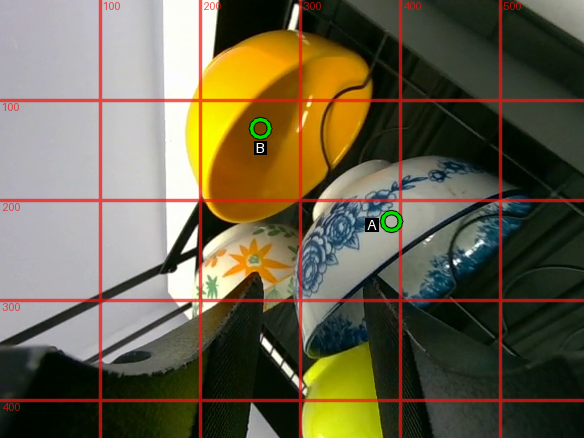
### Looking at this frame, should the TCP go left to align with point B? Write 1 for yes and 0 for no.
1

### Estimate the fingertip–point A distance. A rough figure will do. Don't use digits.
thirty-five millimetres

